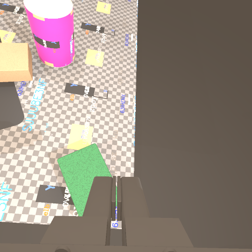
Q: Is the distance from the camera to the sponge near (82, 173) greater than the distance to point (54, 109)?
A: No.
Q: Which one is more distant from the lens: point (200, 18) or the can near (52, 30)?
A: point (200, 18)
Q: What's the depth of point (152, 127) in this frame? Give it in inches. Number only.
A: 46.0
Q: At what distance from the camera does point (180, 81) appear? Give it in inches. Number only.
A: 56.6
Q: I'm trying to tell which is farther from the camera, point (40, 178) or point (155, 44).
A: point (155, 44)
